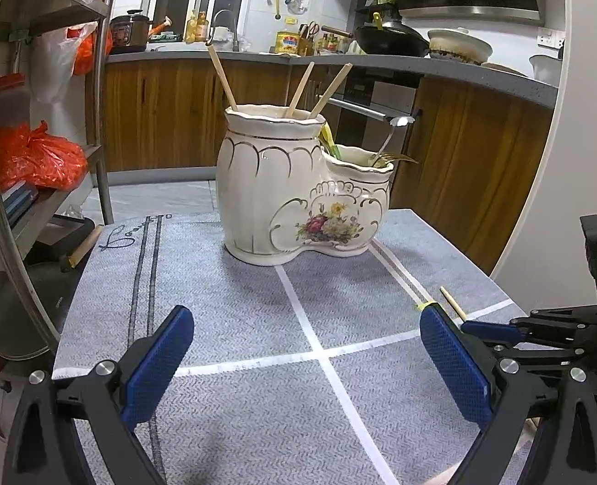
Next: the white floral ceramic holder near [299, 192] or the point at [344, 353], which is closer to the camera?
Options: the white floral ceramic holder near [299, 192] | the point at [344, 353]
the point at [344, 353]

I'd like the distance from the camera to the point at [290, 125].
Options: 10 cm | 37 cm | 19 cm | 74 cm
19 cm

Which is at less depth: the point at [478, 128] or the point at [253, 405]?
Options: the point at [253, 405] | the point at [478, 128]
the point at [253, 405]

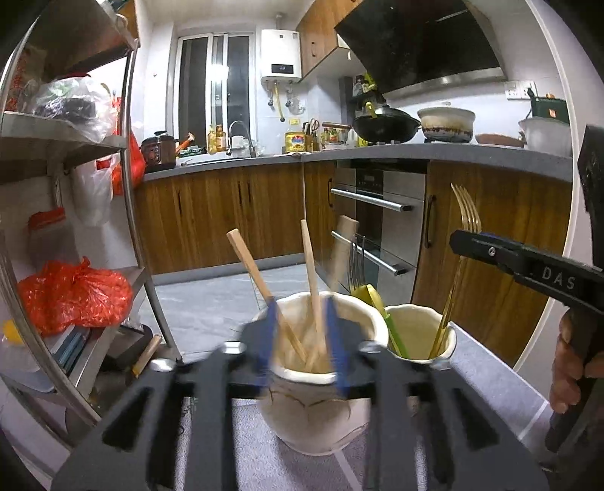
Next: the cream ceramic holder near [317, 412] or the steel fork near [357, 266], which is closer to the camera?
Options: the steel fork | the cream ceramic holder
the cream ceramic holder

I'd like the distance from the camera to the point at [464, 140].
Options: 62 cm | 133 cm | 194 cm | 91 cm
62 cm

Which is at less depth: the point at [412, 90] or the point at [186, 268]?
Options: the point at [186, 268] | the point at [412, 90]
the point at [412, 90]

